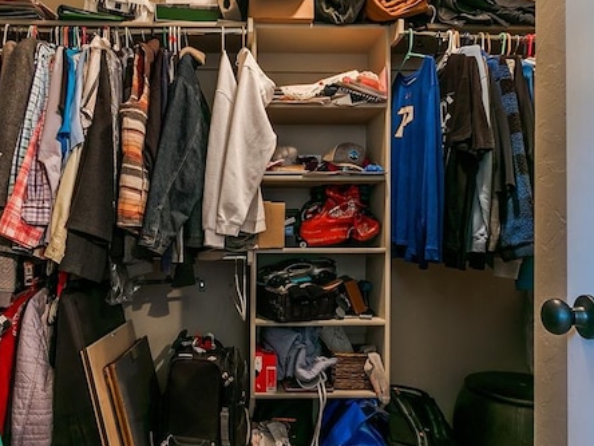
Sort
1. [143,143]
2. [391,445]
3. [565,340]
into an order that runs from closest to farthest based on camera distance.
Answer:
[565,340] < [143,143] < [391,445]

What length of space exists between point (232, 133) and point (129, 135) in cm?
36

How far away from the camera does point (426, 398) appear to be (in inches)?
81.8

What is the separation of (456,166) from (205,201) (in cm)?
95

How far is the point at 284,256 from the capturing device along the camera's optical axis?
2.14 metres

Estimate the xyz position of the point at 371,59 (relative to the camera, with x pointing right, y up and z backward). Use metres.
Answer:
(0.34, 0.76, -2.15)

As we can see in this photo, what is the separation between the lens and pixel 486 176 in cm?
170

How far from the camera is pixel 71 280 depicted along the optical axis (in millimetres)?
1604

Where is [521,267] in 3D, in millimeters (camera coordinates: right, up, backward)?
(844, -172, -1803)

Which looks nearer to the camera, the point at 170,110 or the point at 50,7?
the point at 170,110

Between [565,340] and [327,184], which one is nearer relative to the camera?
[565,340]

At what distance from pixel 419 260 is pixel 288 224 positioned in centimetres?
57

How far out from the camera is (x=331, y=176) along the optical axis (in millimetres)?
1840

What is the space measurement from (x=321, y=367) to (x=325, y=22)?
1428mm

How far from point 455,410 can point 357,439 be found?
0.58m

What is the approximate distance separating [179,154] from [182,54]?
41 cm

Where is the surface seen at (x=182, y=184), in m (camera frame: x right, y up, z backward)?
(-0.41, 0.14, -1.53)

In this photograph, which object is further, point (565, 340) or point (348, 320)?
point (348, 320)

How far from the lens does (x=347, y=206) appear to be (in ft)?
6.49

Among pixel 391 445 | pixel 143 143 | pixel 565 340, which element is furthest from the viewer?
pixel 391 445

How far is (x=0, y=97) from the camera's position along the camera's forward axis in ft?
4.71

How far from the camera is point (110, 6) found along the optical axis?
1713 millimetres

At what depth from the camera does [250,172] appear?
5.21ft
